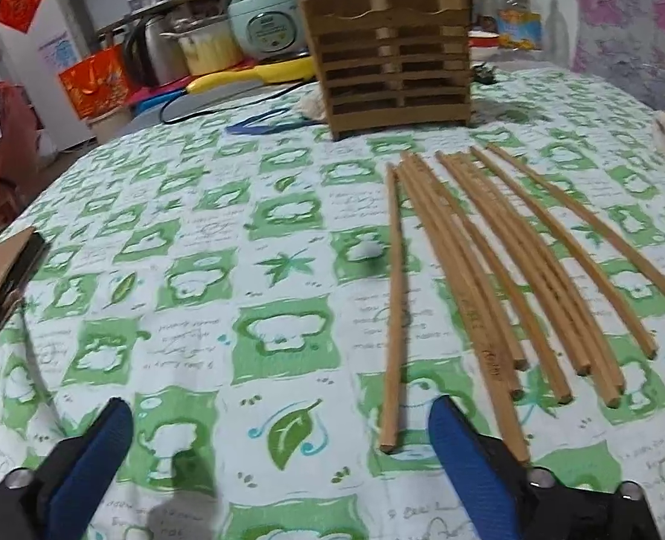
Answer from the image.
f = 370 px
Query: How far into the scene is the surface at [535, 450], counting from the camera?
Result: ~10.2 centimetres
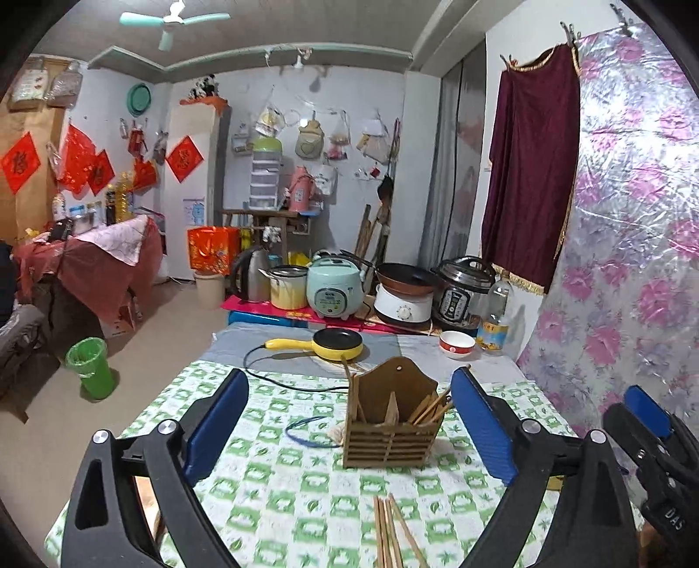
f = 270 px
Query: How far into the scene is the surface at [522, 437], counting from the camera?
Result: ~6.6 centimetres
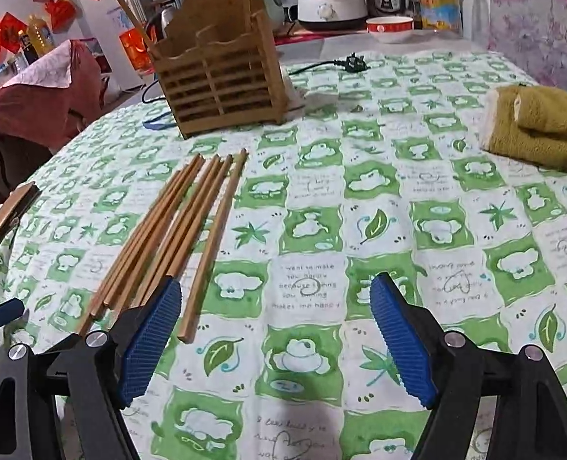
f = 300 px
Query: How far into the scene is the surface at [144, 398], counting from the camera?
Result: ~13.8 centimetres
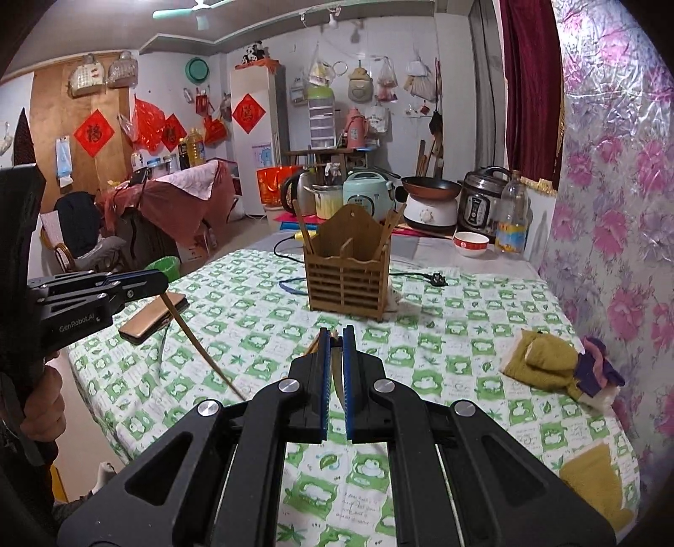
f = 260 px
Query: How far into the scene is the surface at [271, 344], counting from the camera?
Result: ~40.5 centimetres
